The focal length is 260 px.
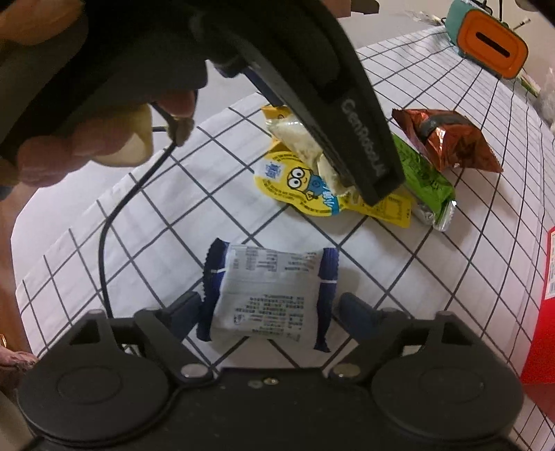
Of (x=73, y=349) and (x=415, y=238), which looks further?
(x=415, y=238)

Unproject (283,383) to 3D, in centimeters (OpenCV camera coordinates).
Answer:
(0.3, 3.4, 5.3)

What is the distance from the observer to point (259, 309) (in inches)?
5.46

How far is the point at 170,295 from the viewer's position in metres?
0.16

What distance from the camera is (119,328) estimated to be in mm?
74

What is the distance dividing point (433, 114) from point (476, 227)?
110 mm

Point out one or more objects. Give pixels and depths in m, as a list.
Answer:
- checked cloth [156, 225]: 0.180 m

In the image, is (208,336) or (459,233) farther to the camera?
(459,233)

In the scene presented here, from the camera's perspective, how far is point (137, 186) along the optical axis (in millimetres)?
195

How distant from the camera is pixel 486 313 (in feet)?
0.50

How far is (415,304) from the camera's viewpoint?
159mm

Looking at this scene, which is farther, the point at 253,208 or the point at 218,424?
the point at 253,208

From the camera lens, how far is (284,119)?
0.17 m

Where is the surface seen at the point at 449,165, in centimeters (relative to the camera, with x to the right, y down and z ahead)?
(15.9, -6.4, 18.5)

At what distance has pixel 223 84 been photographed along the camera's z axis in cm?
25.3

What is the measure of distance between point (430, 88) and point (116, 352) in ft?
1.38

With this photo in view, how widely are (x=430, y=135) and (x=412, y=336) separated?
18.2 centimetres

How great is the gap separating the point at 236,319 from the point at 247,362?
0.105 feet
